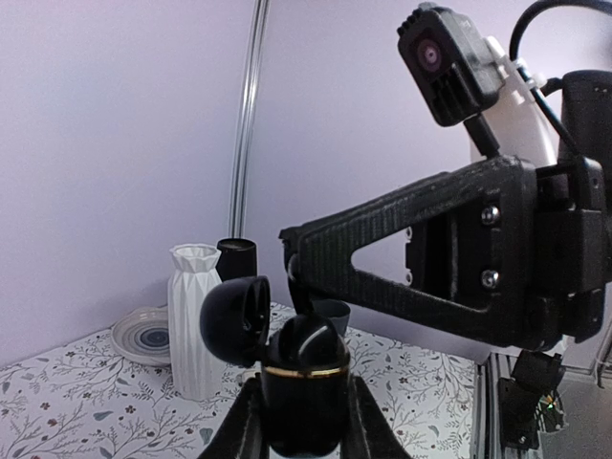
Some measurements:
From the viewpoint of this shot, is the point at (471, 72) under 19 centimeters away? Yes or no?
Yes
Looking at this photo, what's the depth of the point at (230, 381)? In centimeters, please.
50.5 centimeters
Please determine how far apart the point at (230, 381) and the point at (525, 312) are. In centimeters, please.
51.7 centimeters
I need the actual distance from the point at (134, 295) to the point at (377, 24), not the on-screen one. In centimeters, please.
84.5 centimeters
